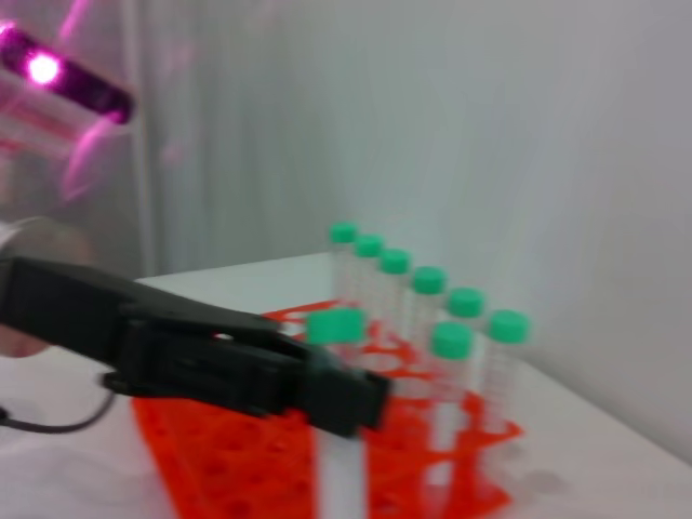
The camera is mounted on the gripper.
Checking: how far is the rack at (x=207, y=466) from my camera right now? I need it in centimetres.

36.2 cm

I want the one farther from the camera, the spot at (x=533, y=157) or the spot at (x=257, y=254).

The spot at (x=257, y=254)

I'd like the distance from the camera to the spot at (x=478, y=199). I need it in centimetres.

60.4 cm

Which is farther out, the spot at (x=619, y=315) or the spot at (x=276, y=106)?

The spot at (x=276, y=106)

